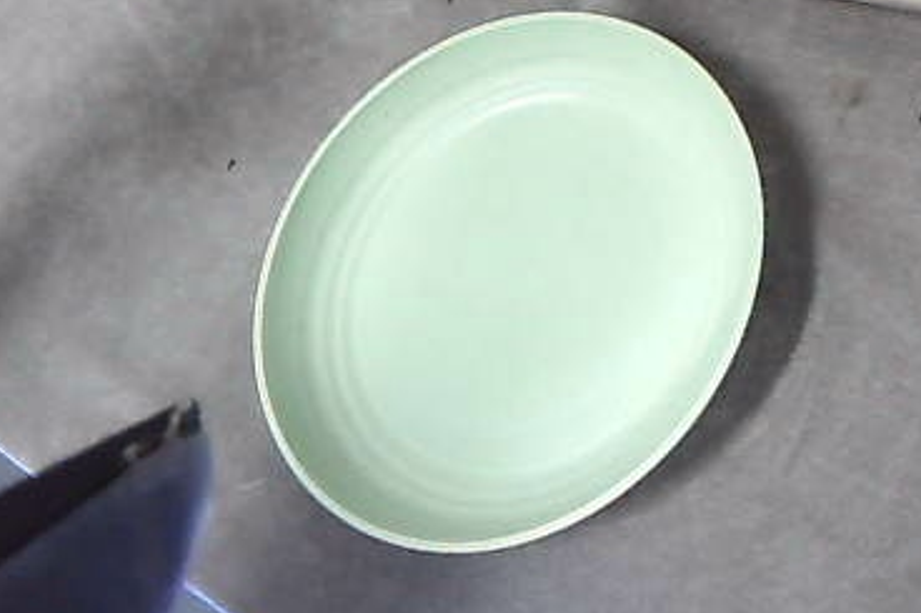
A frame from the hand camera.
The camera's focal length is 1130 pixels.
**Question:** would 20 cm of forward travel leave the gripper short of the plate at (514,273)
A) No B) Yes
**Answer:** B

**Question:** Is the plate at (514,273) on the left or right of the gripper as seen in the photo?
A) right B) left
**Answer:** B

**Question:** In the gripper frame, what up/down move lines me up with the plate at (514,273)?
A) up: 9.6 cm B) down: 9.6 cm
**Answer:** B

